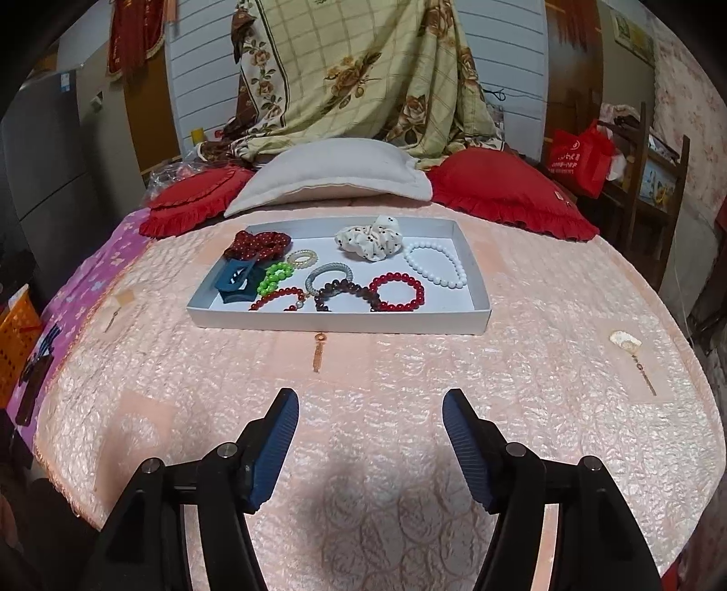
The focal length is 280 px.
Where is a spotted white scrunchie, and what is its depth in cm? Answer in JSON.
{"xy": [370, 239], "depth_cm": 35.2}
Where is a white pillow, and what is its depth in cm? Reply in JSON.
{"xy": [332, 175], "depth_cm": 47.9}
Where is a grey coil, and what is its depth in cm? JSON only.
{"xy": [330, 275], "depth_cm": 35.1}
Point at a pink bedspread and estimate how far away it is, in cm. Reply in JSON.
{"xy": [409, 378], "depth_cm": 24.3}
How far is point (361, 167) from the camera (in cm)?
47.3
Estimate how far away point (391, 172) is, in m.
0.470
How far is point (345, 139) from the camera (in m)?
0.562
